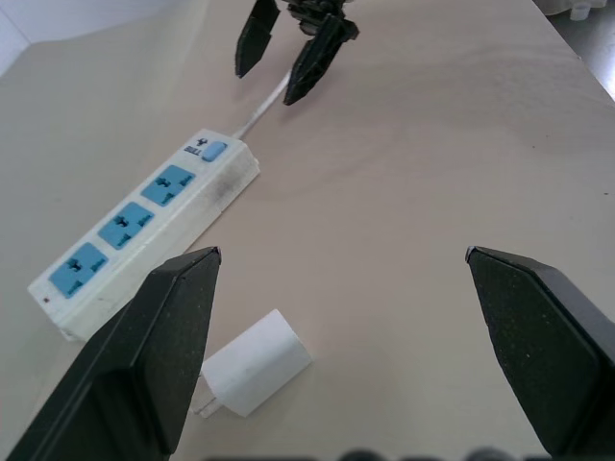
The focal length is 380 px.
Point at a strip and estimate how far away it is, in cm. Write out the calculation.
Location: (144, 231)
Endpoints: (50, 319), (244, 143)
Span in pixels = √((244 − 50)² + (319 − 143)²) = 262 px
Real span ≈ 17.2 cm
Distance from the camera = focal length × real span ÷ span in pixels = 380 × 17.2 ÷ 262 = 24.9 cm
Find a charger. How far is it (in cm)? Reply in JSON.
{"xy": [256, 363], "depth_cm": 17.8}
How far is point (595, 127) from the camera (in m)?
0.24
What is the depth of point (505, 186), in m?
0.23
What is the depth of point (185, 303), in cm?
7.7
